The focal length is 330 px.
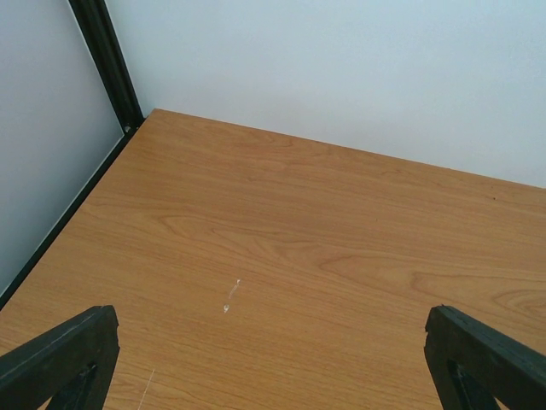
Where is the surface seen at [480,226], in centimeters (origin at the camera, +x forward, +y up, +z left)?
(43.0, -2.6, -27.4)

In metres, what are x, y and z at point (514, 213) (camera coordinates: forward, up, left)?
(0.446, -0.008, -0.331)

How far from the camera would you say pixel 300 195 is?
1.473ft

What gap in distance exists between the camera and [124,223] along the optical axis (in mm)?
411

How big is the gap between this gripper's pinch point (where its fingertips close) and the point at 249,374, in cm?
25.4

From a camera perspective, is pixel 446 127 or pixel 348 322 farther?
pixel 446 127

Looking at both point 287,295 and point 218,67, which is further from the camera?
point 218,67

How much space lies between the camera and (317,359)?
0.325 m

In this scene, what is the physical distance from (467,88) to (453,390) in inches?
16.30

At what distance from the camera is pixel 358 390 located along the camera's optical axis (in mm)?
310

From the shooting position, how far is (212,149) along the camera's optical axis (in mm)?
496

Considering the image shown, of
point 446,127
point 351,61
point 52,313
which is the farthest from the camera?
point 446,127

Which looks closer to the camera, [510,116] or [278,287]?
[278,287]

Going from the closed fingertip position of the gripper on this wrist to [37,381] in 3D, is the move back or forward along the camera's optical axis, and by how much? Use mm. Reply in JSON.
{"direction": "back", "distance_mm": 32}

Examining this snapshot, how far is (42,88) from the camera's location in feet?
1.300

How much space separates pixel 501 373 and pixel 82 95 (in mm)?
533

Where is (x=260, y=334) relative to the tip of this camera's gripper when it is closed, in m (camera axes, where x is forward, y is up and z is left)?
(0.242, -0.095, 0.010)

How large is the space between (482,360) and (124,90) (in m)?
0.547

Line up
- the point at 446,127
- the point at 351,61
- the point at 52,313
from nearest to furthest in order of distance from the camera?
1. the point at 52,313
2. the point at 351,61
3. the point at 446,127

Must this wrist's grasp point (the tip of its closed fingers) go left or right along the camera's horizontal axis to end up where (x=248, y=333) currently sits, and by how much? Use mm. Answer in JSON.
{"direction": "left", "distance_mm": 22}

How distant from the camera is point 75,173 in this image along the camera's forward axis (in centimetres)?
48.3

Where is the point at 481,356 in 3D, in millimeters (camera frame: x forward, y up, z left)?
(70, -32, -45)

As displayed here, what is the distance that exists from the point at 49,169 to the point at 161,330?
271mm

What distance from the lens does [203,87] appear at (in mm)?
495

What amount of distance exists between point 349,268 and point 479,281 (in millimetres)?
152

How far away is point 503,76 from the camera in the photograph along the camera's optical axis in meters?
0.375

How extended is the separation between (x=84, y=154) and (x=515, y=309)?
0.593 metres
